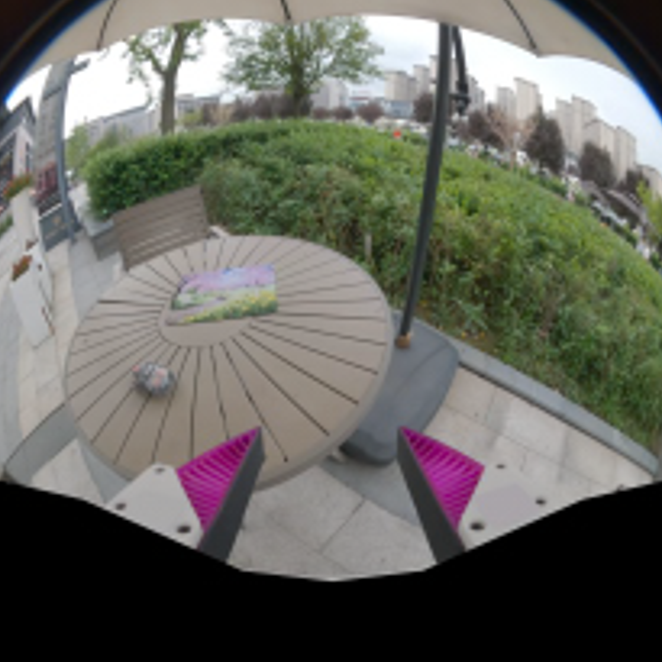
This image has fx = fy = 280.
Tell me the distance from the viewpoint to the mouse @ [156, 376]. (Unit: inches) 17.3
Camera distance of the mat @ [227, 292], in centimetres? 66.5
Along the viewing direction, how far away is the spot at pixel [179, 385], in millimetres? 459
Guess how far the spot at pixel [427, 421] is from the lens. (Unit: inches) 50.5
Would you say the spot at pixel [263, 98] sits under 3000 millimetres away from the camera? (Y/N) N
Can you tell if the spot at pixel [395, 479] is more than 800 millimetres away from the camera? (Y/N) Y
